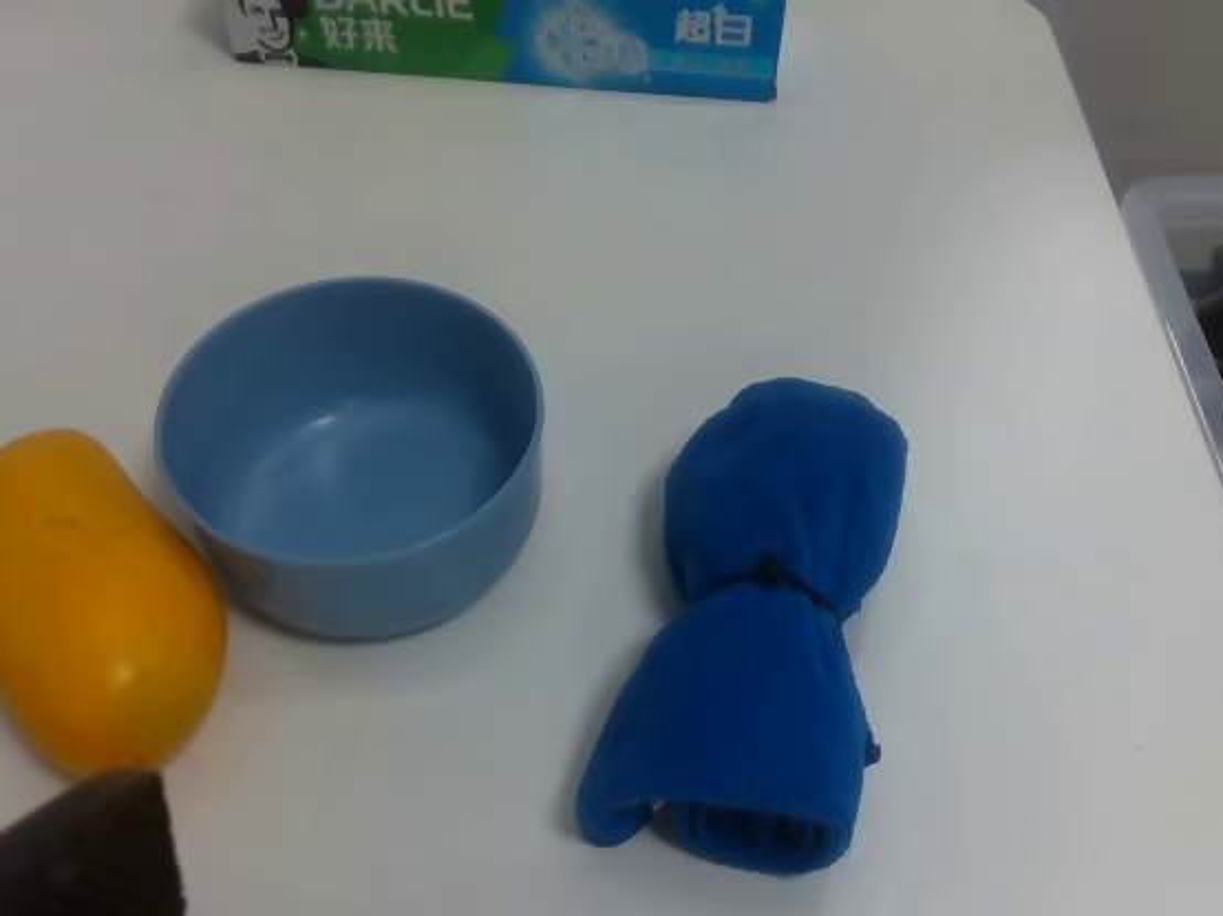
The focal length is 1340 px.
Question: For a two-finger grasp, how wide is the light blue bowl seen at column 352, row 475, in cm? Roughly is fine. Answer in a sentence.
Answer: The light blue bowl seen at column 352, row 475 measures 11 cm across.

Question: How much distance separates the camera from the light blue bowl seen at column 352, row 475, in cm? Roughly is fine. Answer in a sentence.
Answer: From the lens, the light blue bowl seen at column 352, row 475 is about 46 cm away.

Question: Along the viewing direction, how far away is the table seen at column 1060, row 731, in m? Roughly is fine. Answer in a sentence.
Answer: The range from the camera to the table seen at column 1060, row 731 is 0.42 m.

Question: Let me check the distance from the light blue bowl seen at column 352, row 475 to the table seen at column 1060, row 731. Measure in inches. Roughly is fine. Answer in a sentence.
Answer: The distance separating the light blue bowl seen at column 352, row 475 and the table seen at column 1060, row 731 is roughly 10 in.

